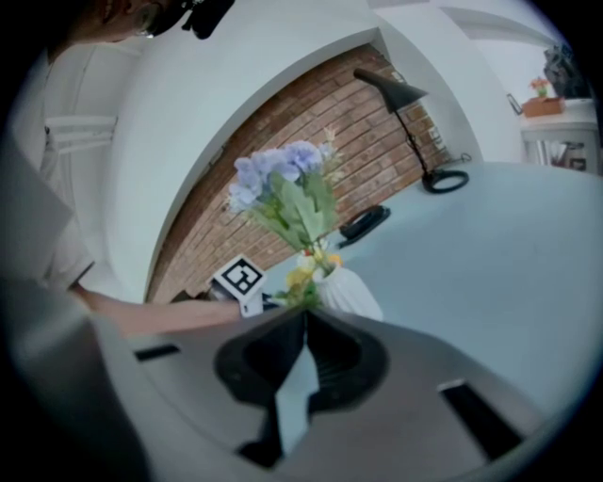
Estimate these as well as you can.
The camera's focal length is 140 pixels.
Does pixel (417, 230) fall at a range of less than 500mm from the camera? (yes/no) yes
Roughly how far is pixel (431, 267) from pixel (372, 262) in the actual scene in mm? approximately 137mm
I'm trying to tell which is farther from the camera, pixel (431, 267) or pixel (372, 262). pixel (372, 262)
farther from camera: pixel (200, 172) than pixel (200, 251)? (yes/no) no
How far is pixel (249, 226) from where the picture was taken in mm? approximately 752mm
Depth estimate for pixel (406, 308), please. Give it in mm. approximately 176mm
